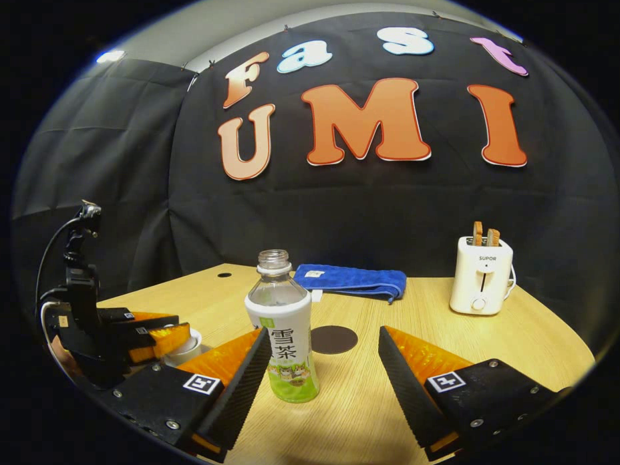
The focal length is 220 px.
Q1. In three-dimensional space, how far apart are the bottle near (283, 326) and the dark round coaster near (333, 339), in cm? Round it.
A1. 23 cm

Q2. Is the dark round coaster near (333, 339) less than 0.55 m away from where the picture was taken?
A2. Yes

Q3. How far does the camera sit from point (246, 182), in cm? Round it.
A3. 70 cm

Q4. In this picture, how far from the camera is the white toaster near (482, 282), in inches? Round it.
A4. 12 in

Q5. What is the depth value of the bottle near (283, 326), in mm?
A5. 159 mm

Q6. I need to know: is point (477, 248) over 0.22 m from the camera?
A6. Yes

